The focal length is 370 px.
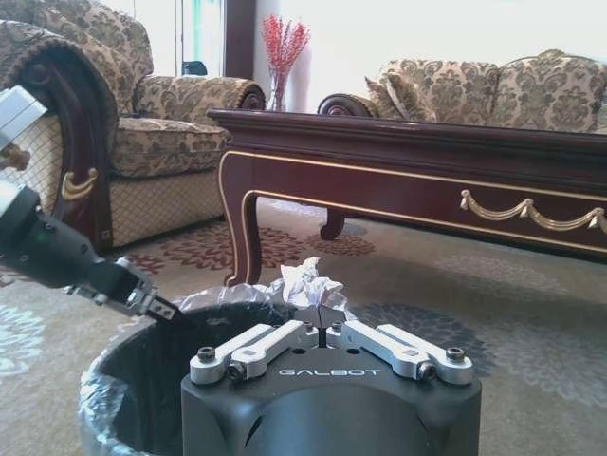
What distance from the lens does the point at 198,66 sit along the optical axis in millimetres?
3086

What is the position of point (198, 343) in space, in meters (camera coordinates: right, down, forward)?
(-0.104, 0.116, 0.383)

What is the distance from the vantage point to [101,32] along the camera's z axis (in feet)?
5.308

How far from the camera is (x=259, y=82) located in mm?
3123

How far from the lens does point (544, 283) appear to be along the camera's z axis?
1343 mm

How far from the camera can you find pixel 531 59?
7.014 ft

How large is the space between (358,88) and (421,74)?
0.573 m

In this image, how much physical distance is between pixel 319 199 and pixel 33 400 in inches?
26.27

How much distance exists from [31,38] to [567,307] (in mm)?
1637

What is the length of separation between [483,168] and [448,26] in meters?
2.224

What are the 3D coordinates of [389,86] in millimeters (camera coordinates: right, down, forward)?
(476, -759, 1946)

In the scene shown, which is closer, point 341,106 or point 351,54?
point 341,106

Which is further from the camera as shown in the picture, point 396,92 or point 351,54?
point 351,54

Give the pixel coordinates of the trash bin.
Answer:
(124,381)

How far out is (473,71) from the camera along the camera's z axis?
7.213 feet

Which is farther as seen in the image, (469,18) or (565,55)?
(469,18)

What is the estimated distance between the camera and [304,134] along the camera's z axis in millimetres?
849

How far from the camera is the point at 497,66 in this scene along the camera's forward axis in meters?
2.203
